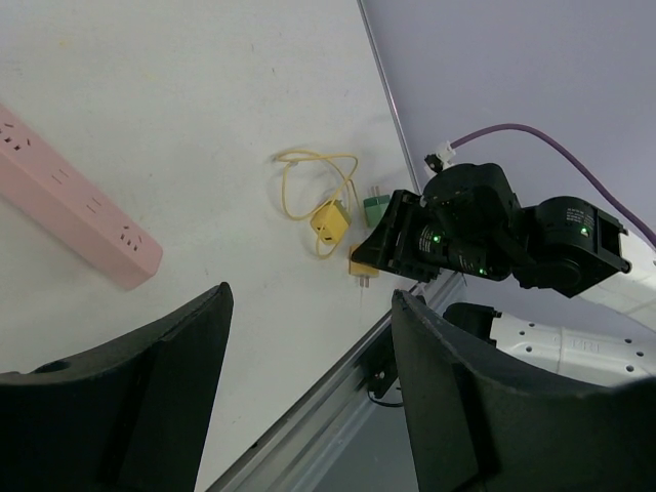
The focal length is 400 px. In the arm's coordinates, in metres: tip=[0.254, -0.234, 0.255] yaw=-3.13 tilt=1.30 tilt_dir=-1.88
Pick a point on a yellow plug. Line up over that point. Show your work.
Yellow plug: pixel (331, 220)
Going straight down, the gripper lands at: (82, 326)
Gap right in the image ~ 0.255 m
Gap up in the image ~ 0.148 m
Image right, in the arm's axes = (cos(yaw), sin(yaw)) = (cos(-3.13), sin(-3.13)) = (-1.000, -0.012)
Image up, in the arm's axes = (-sin(yaw), cos(yaw)) = (0.012, -1.000)
Move = gap right * image right + gap up * image up = 0.255 * (-1.000, -0.012) + 0.148 * (0.012, -1.000) = (-0.253, -0.151) m
New position = tip + move = (0.254, -0.234) + (-0.253, -0.151) = (0.001, -0.385) m
Distance to move = sqrt((-0.253)**2 + (-0.151)**2) = 0.295 m
Lined up before the move (within 0.02 m)? 0.295 >= 0.02, so no
